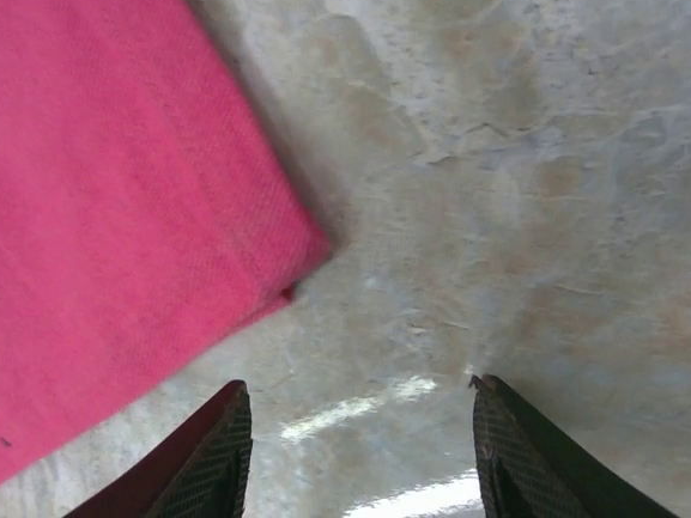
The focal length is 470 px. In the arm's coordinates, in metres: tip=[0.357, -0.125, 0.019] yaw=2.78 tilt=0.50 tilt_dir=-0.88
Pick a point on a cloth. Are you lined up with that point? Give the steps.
Cloth: pixel (139, 225)
Spot straight below the gripper: (385, 376)
Gap right in the picture: about -0.072 m
Gap up in the picture: about 0.029 m
Picture right, in the arm's axes = (cos(yaw), sin(yaw)) = (cos(2.78), sin(2.78)) = (-0.935, 0.354)
Picture up, in the arm's axes = (-sin(yaw), cos(yaw)) = (-0.354, -0.935)
Move = gap right * picture right + gap up * picture up = -0.072 * (-0.935, 0.354) + 0.029 * (-0.354, -0.935) = (0.057, -0.053) m
Target = tip + move = (0.357, -0.125) + (0.057, -0.053) = (0.414, -0.178) m
Distance to move = sqrt(0.057^2 + (-0.053)^2) = 0.078 m
Lined up (within 0.02 m)? 0.078 >= 0.02, so no
